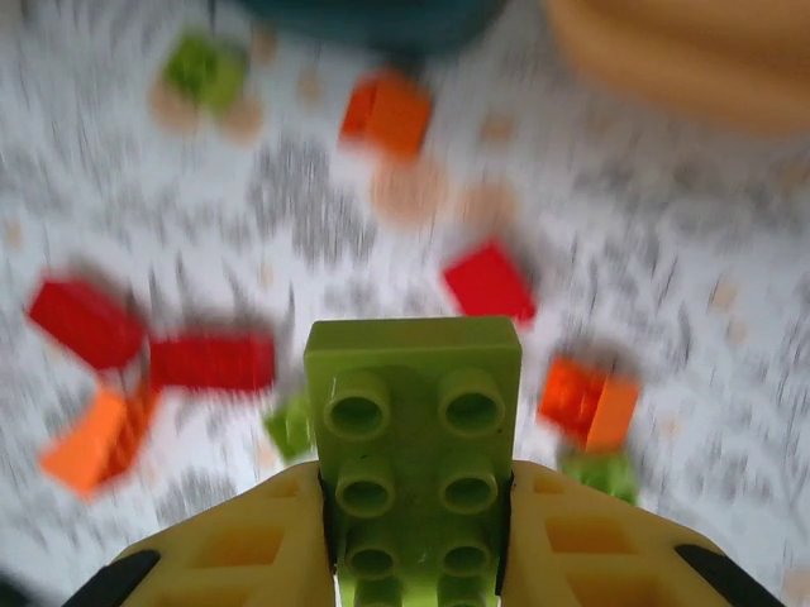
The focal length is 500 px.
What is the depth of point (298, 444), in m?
0.255
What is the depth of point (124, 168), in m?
0.291
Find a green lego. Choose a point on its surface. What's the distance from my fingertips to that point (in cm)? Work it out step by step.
Where the fingertips would meet: at (415, 491), depth ~ 9.3 cm
Green lego: at (414, 397), depth ~ 7.5 cm
Forward = object depth - fingertip depth = 7.5 - 9.3 = -1.8 cm
Right of the fingertips ~ 0.0 cm
Down from the fingertips ~ -2.1 cm
Total distance = sqrt(forward**2 + right**2 + down**2) = sqrt((-1.8)**2 + 0.0**2 + (-2.1)**2) = 2.8 cm
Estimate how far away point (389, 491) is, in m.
0.077
